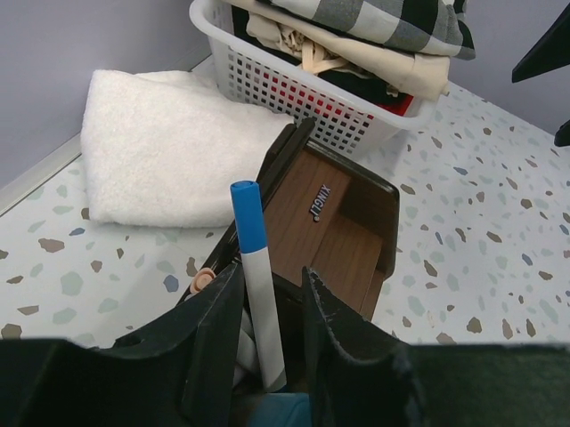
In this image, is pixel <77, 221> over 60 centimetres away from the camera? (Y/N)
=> N
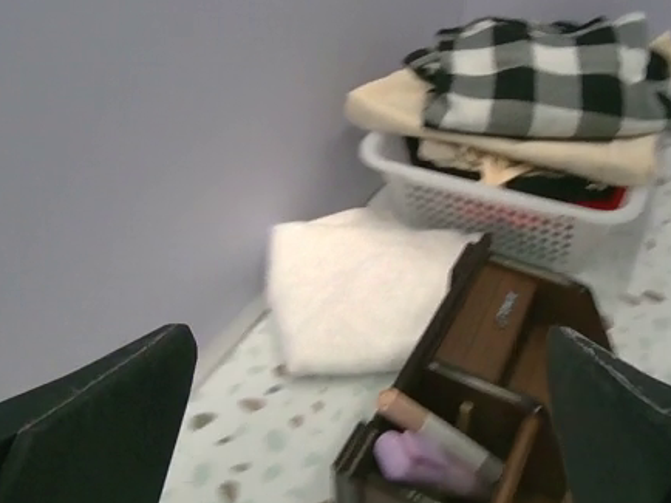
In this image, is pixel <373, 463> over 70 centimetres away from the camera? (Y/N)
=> N
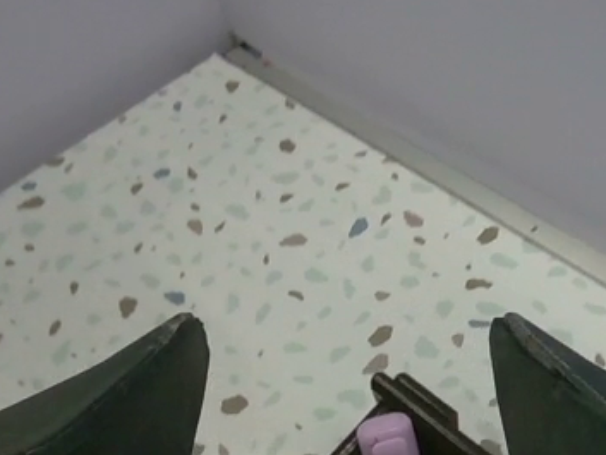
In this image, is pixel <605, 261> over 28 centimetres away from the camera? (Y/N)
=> Y
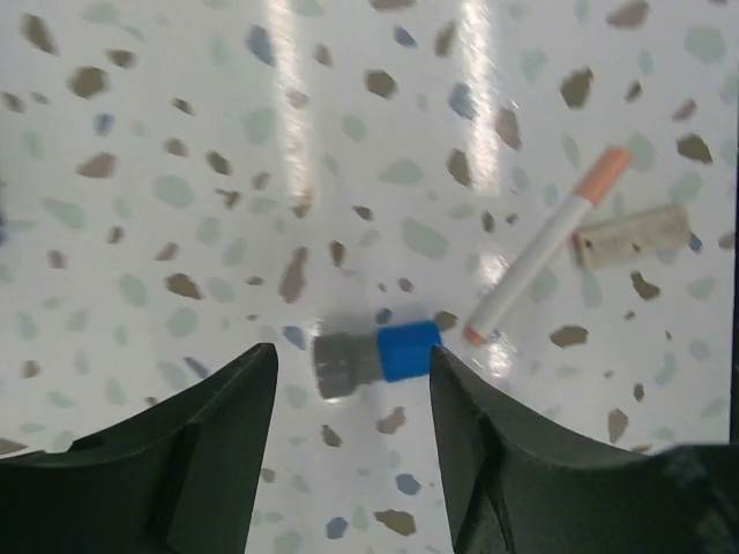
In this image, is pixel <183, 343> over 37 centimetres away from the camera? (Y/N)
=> N
